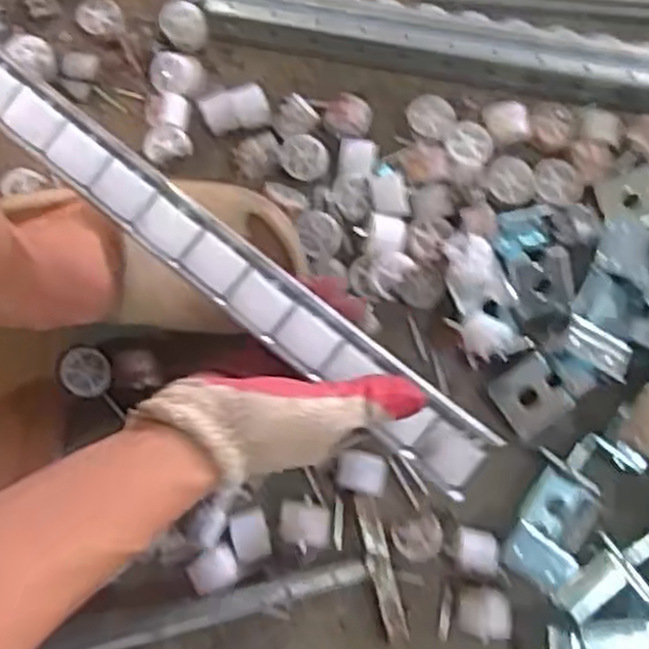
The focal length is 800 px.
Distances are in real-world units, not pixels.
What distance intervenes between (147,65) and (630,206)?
16.27 inches

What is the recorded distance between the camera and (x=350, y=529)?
1.969 ft

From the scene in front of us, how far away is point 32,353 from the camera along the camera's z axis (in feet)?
2.034

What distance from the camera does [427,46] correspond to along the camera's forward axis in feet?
2.056

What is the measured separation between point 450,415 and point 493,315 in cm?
15.3

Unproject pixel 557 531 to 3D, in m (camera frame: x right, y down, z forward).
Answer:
(0.173, 0.152, 0.608)

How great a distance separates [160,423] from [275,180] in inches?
10.79

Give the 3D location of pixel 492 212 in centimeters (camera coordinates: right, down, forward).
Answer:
(13.3, -9.0, 62.7)

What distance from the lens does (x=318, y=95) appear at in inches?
26.53

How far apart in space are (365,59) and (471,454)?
0.348 metres

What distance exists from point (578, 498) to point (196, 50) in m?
0.478

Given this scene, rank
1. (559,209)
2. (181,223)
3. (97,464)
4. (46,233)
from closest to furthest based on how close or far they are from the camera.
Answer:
(97,464) → (181,223) → (46,233) → (559,209)

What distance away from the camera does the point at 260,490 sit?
2.011 feet

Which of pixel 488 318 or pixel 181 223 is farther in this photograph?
pixel 488 318

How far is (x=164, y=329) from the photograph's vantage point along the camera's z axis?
61.9 cm

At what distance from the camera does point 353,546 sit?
596 millimetres

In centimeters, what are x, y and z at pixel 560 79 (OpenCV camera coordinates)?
(19.0, -19.8, 62.7)

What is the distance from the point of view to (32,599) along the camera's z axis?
366 millimetres

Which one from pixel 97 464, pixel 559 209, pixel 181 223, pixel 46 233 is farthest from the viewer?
pixel 559 209

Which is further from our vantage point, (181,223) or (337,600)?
(337,600)

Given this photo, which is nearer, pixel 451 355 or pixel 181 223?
pixel 181 223

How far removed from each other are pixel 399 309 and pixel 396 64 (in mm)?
207

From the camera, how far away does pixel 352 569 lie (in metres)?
0.588
